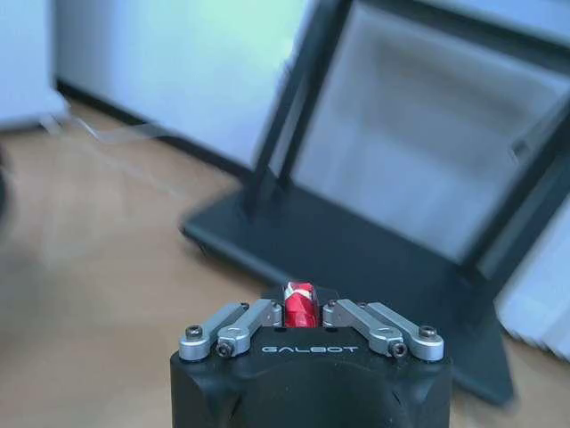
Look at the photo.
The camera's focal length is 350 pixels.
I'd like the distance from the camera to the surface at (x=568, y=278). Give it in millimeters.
772 millimeters
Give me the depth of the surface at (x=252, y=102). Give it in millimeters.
1046 millimeters
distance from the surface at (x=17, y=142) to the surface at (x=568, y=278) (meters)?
1.436 meters
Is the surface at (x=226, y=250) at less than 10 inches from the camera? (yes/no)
no
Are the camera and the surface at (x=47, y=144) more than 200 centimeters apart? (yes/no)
no
